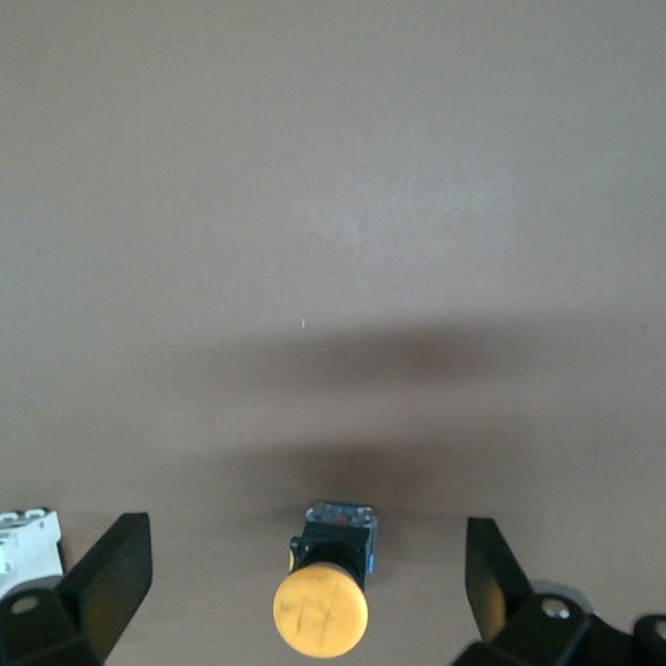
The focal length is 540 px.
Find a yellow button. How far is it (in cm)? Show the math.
Location: (319, 600)
Edges: (274, 610), (366, 610)
Span in pixels = 366 − 274 = 92 px
Physical span ≈ 3.8 cm
Distance from the camera = focal length × physical span ÷ span in pixels = 540 × 3.8 ÷ 92 = 22.3 cm
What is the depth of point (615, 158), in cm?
25.8
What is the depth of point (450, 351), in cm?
27.6
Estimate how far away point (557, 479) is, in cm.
27.7
